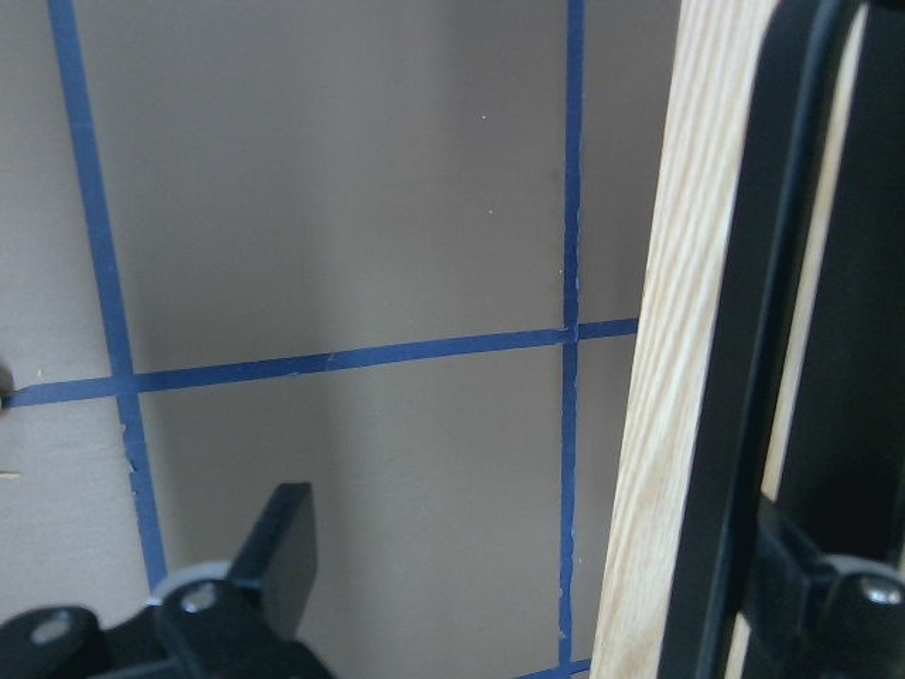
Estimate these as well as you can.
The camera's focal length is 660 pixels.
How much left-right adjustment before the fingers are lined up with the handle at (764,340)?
0.043 m to the right
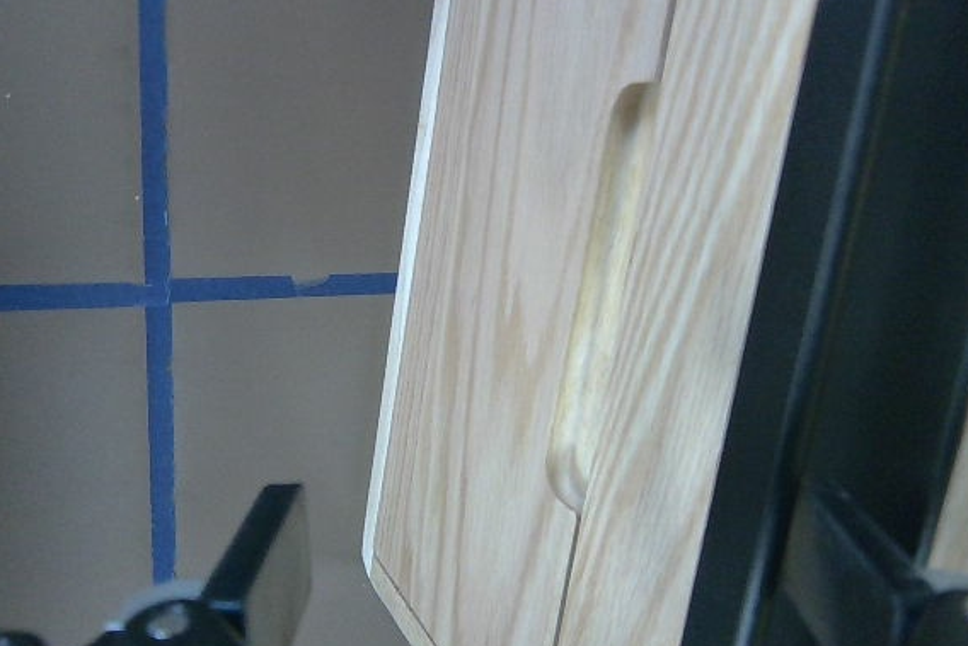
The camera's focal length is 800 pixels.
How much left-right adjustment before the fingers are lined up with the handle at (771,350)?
0.036 m to the right
